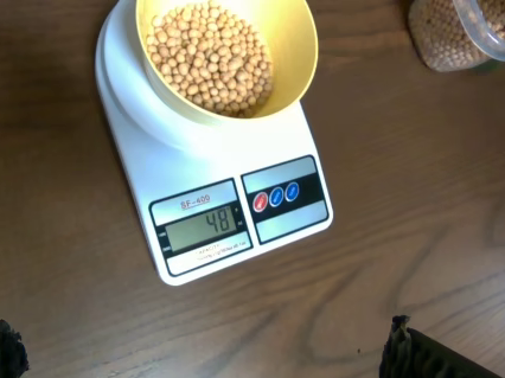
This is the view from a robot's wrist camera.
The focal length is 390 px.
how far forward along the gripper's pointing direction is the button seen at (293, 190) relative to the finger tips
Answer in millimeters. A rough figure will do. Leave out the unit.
210
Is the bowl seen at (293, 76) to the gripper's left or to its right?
right
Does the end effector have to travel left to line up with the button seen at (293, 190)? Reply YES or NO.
NO
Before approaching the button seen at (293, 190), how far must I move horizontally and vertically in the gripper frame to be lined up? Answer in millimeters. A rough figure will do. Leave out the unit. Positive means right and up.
69, -45
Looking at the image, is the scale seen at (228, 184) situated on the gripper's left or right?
right
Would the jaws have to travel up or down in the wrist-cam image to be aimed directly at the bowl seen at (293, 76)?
up
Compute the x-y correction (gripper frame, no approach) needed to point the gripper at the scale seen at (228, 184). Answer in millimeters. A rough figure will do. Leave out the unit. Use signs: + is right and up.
16, -34
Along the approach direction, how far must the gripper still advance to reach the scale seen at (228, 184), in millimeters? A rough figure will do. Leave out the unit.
195
